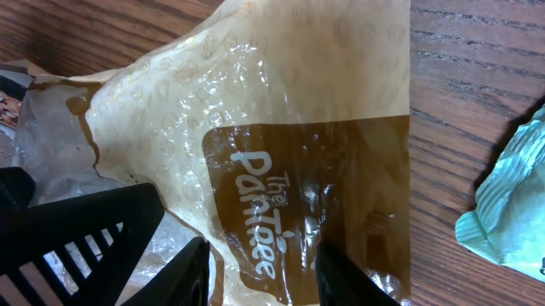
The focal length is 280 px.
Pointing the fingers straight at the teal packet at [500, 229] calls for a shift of 8.0 centimeters to the right and 0.7 centimeters up.
